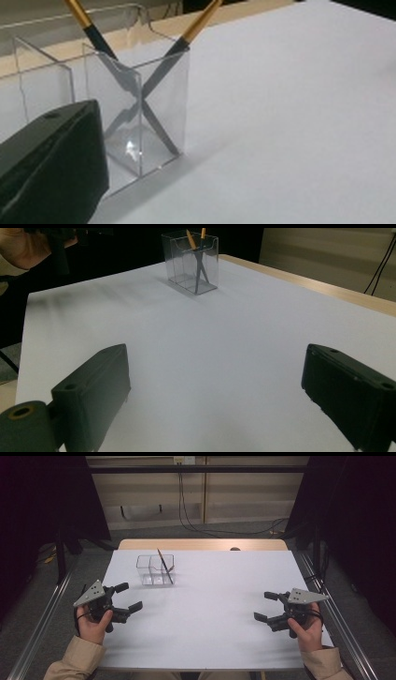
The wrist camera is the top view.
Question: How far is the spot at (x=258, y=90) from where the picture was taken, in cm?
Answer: roughly 39.2 centimeters

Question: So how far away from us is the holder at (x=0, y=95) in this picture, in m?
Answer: roughly 0.181 meters

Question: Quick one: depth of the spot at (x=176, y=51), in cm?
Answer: roughly 25.6 centimeters

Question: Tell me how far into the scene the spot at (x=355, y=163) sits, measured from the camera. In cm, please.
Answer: roughly 29.8 centimeters

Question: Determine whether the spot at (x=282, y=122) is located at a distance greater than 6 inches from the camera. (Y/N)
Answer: Y

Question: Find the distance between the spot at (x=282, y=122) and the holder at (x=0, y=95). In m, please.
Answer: roughly 0.230 meters

